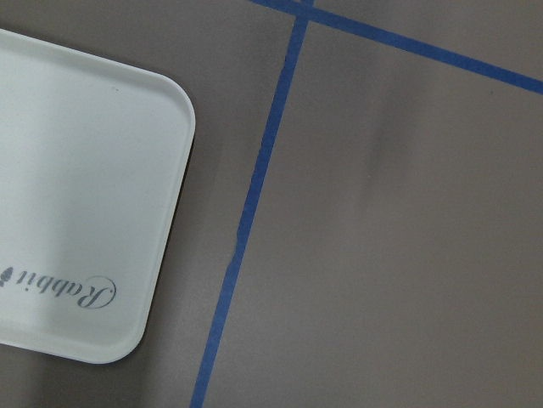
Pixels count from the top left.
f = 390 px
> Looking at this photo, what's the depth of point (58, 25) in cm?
about 28.9 cm
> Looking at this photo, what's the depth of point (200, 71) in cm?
about 29.9 cm
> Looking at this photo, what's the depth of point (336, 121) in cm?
about 30.9 cm
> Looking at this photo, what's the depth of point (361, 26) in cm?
about 30.4 cm
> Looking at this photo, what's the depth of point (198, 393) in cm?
about 32.0 cm
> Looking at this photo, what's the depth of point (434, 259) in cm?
about 32.5 cm
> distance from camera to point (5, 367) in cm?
about 30.7 cm
